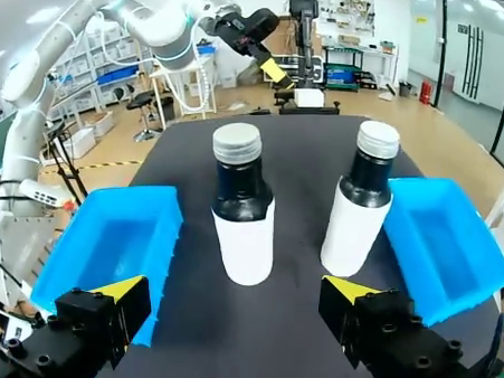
**If the image were spun half a turn in its own plane, would the white bottle at pixel x=363, y=196 lie to the left or right of the cap at pixel x=237, y=140?**
Left.

**A list of the two items meant to run from left to right was accidentally written right to left. Which item heads that mistaken list, the cap at pixel x=237, y=140 or the white bottle at pixel x=363, y=196?**
The white bottle.

